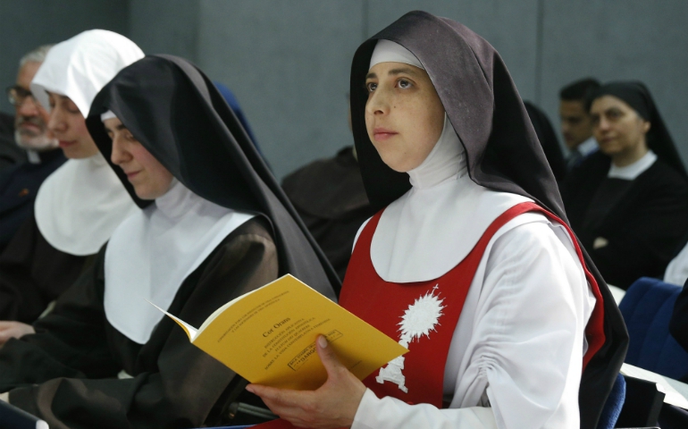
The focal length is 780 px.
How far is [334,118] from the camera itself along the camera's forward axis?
21.6 ft

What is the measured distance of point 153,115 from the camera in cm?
251

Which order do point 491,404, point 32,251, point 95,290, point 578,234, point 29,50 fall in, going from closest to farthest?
1. point 491,404
2. point 95,290
3. point 32,251
4. point 578,234
5. point 29,50

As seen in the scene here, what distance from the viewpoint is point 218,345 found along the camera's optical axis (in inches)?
61.4

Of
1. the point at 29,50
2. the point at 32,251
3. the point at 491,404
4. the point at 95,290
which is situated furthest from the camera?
the point at 29,50

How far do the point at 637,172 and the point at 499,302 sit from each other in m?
3.95

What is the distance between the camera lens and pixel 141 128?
8.20 feet

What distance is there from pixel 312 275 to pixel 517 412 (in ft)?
3.69

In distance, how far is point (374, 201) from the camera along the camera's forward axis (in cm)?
220

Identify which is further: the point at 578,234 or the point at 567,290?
the point at 578,234

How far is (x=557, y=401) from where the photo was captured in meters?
1.52

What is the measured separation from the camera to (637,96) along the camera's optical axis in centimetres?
529

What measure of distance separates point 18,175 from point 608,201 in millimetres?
3705

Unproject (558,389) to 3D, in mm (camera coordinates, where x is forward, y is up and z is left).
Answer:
(1528, -341, -419)

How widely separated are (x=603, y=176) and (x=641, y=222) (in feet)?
2.54

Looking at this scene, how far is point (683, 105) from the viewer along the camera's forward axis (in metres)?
6.93

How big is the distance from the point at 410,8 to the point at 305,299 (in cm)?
544

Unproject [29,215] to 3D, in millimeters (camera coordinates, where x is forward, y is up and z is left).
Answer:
(3754, -6, 1510)

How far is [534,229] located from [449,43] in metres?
0.48

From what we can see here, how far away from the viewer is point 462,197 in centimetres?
185

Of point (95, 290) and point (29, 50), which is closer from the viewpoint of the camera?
point (95, 290)

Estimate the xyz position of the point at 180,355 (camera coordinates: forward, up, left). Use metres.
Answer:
(2.24, -0.40, 0.47)

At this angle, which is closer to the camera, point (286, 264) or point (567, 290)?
point (567, 290)
